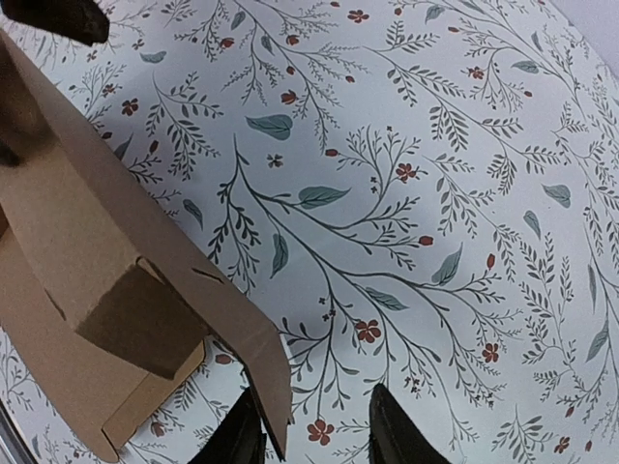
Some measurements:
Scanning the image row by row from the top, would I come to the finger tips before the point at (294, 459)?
Yes.
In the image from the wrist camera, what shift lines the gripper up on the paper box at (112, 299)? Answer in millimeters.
Jog 53 mm to the left and 39 mm up.
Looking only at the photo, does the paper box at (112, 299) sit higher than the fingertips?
Yes.
